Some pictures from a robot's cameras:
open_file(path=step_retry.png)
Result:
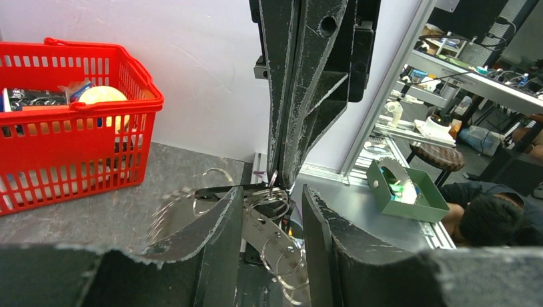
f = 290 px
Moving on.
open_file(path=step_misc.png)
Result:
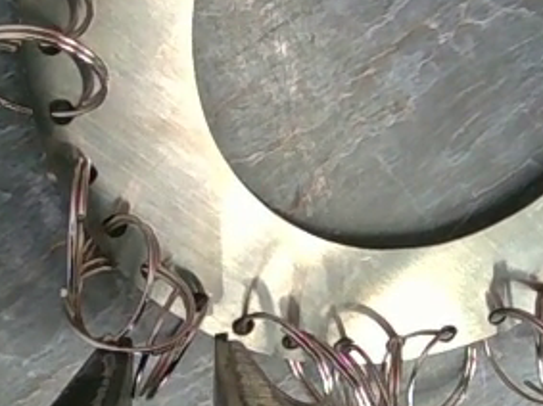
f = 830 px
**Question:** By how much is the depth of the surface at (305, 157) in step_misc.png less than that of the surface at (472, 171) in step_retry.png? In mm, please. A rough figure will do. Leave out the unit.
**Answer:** 2895

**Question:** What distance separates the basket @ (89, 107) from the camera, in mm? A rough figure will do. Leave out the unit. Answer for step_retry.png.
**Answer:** 485

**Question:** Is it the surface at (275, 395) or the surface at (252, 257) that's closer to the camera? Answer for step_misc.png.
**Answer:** surface at (275, 395)

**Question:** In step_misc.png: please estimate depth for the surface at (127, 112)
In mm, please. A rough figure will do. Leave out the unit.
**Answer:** 137

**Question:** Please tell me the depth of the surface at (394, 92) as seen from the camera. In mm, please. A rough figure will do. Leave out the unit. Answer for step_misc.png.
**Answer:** 152

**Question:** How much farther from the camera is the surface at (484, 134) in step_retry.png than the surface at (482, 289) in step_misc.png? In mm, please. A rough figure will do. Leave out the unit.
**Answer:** 3356

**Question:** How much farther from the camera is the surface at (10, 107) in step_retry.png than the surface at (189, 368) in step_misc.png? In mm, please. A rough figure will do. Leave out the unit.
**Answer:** 400

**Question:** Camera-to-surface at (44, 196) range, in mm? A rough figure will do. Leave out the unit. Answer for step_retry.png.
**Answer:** 561

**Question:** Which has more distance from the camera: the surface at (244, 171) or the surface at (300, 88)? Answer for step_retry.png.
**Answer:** surface at (244, 171)

